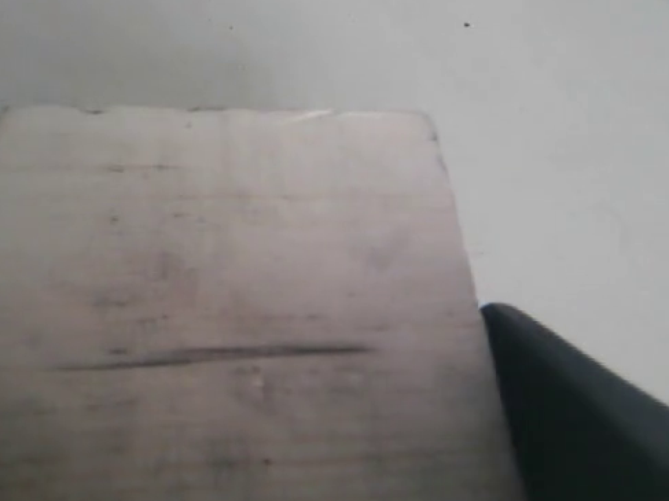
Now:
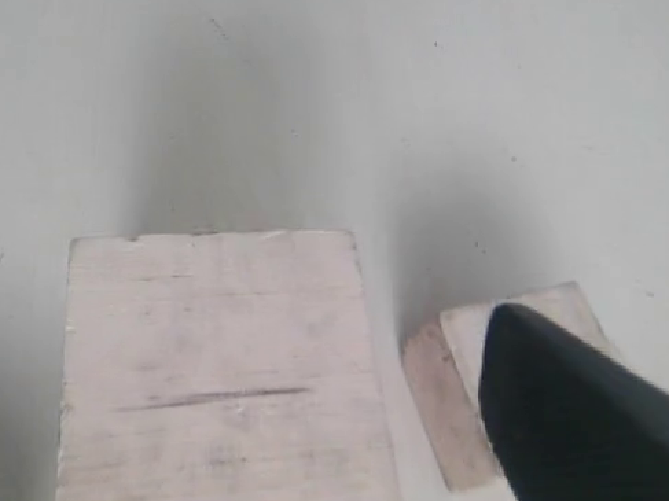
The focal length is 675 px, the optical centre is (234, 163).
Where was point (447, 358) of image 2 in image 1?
out of view
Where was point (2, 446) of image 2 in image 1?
out of view
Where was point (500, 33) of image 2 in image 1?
out of view
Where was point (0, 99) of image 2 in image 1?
out of view
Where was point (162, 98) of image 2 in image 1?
out of view
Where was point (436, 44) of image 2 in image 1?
out of view
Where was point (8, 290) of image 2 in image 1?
out of view
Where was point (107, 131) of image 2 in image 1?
out of view
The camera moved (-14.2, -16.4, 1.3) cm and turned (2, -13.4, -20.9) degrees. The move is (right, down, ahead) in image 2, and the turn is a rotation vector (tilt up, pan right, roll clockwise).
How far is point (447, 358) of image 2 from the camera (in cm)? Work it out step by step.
Match in image 1: out of view, so can't triangulate
Estimated depth ≈ 21.2 cm
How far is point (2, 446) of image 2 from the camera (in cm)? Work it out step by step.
Match in image 1: out of view, so can't triangulate
Estimated depth ≈ 23.6 cm
